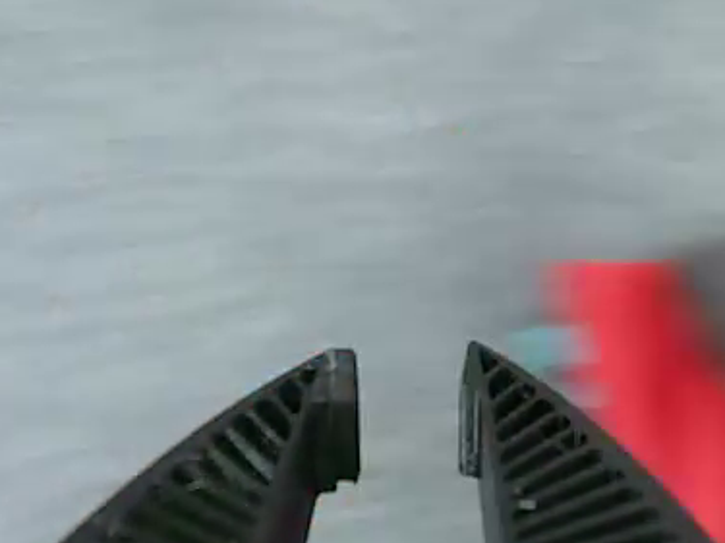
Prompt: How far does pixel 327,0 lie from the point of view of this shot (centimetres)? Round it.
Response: 33

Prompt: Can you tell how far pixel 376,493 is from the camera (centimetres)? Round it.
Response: 28

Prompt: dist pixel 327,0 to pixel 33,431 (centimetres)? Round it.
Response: 18

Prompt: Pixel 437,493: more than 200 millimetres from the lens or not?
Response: yes

